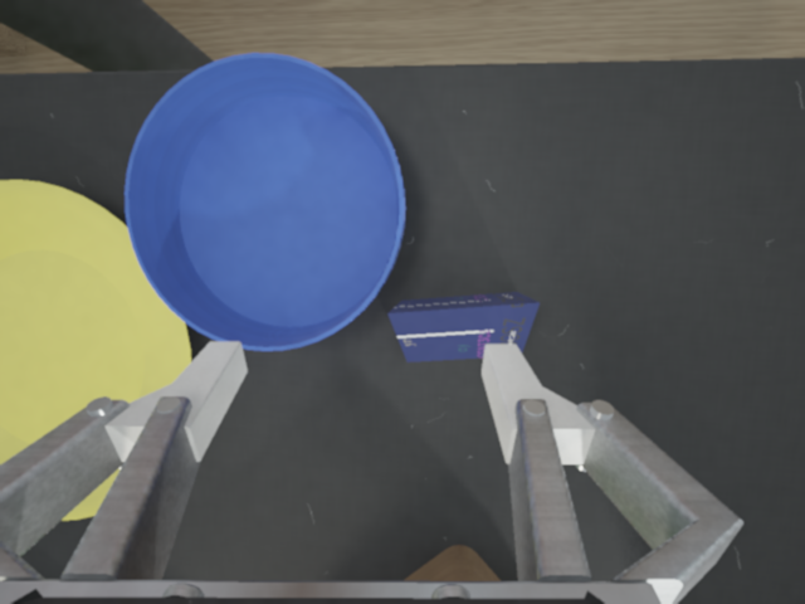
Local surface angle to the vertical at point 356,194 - 90 degrees
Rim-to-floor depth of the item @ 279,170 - 1.0 in
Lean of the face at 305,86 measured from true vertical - 12 degrees
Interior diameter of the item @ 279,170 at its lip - 4.2 in
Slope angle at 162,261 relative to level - 83 degrees
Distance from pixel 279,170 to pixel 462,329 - 4.1 in
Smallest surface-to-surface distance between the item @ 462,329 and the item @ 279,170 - 0.3 in
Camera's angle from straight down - 9 degrees
